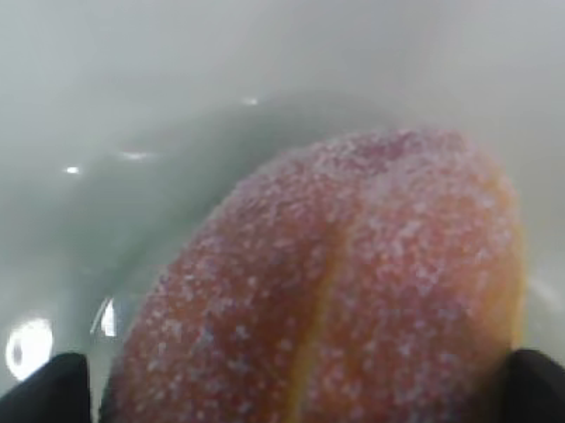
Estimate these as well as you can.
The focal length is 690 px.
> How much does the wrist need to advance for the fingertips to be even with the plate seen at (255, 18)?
Approx. 0.038 m.
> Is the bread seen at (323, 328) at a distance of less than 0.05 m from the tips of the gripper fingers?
Yep.
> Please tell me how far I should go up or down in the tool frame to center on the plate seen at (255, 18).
Up: 0.061 m.
